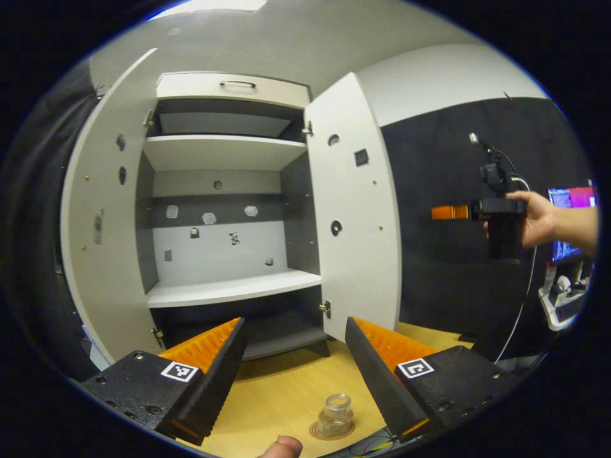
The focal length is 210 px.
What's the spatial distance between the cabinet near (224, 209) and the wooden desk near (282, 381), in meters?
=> 0.658 meters.
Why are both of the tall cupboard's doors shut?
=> They aren't; both are open.
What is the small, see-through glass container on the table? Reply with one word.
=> Jar
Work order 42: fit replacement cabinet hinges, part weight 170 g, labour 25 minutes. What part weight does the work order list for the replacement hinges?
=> The work order lists a part weight of 170 g.
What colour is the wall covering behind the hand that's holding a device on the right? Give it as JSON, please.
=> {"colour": "black"}
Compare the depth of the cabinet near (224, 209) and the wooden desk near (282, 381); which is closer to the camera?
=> The wooden desk.
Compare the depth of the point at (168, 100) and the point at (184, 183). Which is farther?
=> The point at (184, 183).
